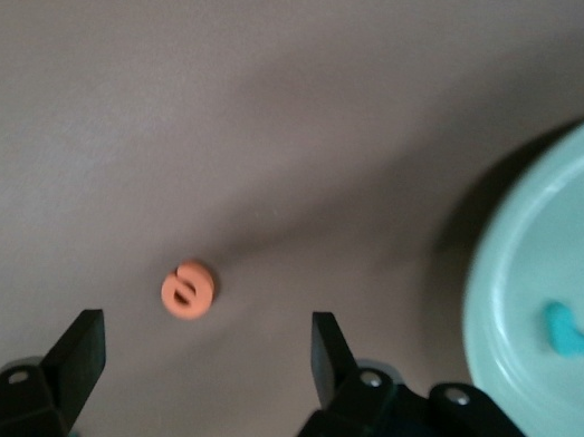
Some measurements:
Prompt: From this vantage point, how far off is the green plate at (527, 280)?
a: 117 mm
b: 598 mm
c: 201 mm
d: 347 mm
Response: c

Prompt: Q: lateral offset of the green plate at (527, 280) from the end effector's fingertips.
a: right: 147 mm
b: left: 147 mm
Response: a

